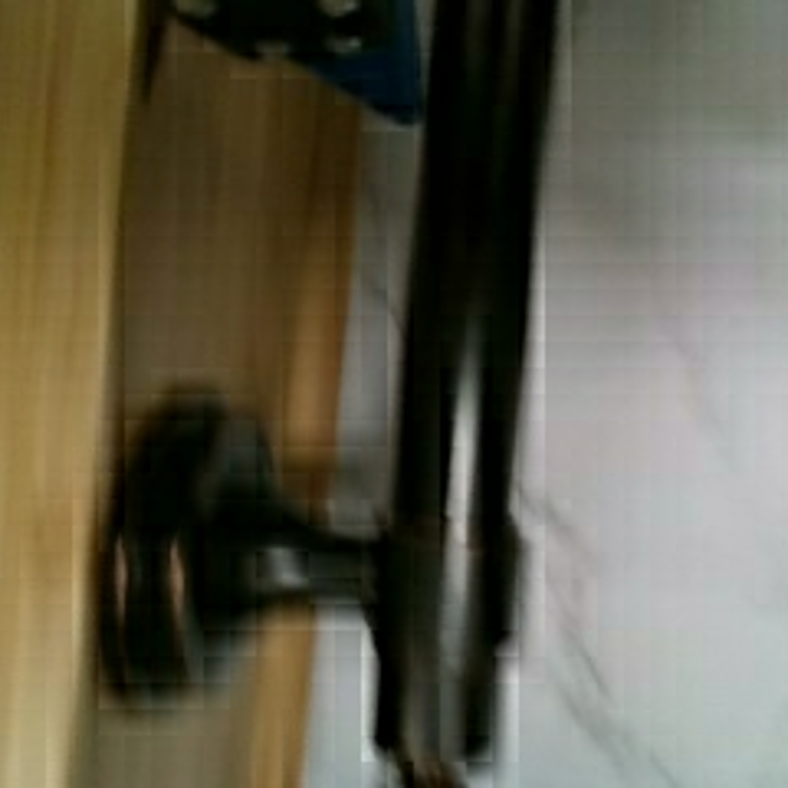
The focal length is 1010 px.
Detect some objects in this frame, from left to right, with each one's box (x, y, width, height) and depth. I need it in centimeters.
light wooden board: [82, 26, 276, 762]; 18.8 cm
black metal clamp: [98, 0, 460, 788]; 15.2 cm

